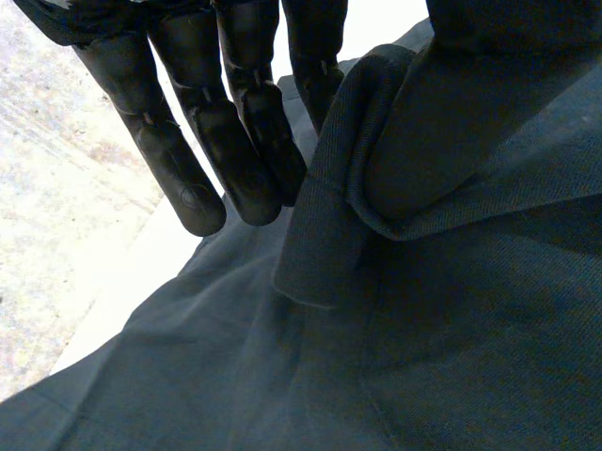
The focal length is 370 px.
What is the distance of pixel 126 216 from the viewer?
1.862ft

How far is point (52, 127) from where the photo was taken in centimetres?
50.6

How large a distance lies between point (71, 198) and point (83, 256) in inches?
3.27

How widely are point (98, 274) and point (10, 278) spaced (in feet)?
0.33

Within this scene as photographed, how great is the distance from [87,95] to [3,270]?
267 millimetres

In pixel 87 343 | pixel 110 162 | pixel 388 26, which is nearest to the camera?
pixel 388 26

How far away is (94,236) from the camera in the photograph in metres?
0.54

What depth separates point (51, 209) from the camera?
0.50m

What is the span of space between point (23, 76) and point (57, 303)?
30.7 centimetres

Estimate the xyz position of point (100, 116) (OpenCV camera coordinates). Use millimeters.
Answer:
(-301, -169, 547)

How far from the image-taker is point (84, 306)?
0.52 meters

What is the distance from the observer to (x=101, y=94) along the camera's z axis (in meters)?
0.55

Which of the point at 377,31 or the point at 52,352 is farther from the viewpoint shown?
the point at 52,352

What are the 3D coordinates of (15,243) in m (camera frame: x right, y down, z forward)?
(-0.371, 0.020, 0.474)

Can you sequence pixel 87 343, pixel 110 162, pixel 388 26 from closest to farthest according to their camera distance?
pixel 388 26, pixel 87 343, pixel 110 162

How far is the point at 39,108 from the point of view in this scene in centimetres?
49.7

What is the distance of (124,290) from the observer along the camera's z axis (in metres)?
0.47

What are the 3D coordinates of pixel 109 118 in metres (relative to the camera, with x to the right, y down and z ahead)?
(-0.292, -0.167, 0.556)

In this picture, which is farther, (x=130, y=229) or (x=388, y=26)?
(x=130, y=229)

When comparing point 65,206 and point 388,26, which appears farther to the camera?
point 65,206

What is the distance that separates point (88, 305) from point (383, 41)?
1.691ft

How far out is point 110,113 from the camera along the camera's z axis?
1.830 ft

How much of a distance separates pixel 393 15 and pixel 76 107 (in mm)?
446
